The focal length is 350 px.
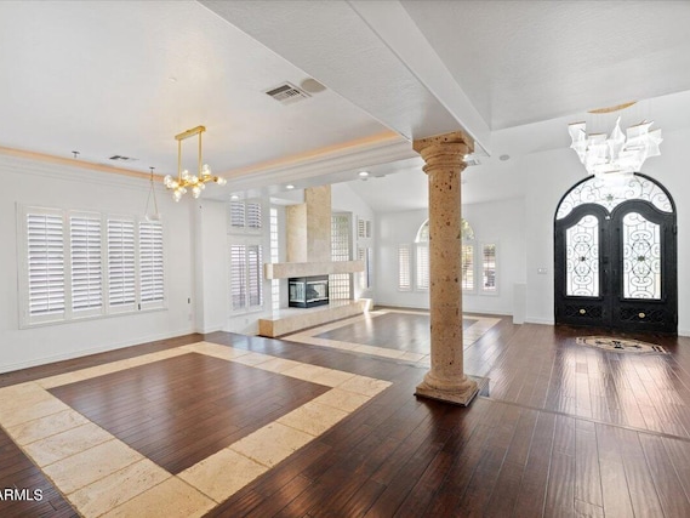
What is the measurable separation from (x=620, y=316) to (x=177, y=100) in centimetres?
823

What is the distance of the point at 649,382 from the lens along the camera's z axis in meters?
4.07

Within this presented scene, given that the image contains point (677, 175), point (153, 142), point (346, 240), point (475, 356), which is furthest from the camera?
point (346, 240)

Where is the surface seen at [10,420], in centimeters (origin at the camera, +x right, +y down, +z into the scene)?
(-314, 151, 330)

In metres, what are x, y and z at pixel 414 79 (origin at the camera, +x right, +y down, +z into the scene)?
(0.45, -1.18, 2.34)

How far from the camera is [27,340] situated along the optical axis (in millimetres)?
4946

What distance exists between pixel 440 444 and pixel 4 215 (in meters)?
6.06

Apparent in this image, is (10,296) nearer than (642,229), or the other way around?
(10,296)

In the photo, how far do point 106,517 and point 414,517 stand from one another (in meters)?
1.76

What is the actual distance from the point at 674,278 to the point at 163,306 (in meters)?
9.33

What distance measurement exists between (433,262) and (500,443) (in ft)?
5.46

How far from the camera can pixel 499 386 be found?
4.06m

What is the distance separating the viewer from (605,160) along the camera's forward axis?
5120 millimetres

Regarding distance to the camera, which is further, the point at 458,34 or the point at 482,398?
the point at 482,398

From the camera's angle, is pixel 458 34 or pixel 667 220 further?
pixel 667 220

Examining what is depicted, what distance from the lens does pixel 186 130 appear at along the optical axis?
4.17 meters

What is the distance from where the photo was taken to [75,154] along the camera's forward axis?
5.02m

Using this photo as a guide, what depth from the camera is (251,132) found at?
4.30 meters

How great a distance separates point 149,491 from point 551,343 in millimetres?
5951

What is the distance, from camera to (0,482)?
2.41 m

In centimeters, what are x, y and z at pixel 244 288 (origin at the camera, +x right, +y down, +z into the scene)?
(-225, 65, 786)

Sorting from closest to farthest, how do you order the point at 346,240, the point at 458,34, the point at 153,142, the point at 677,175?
the point at 458,34
the point at 153,142
the point at 677,175
the point at 346,240

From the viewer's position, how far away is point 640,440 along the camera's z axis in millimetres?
2750
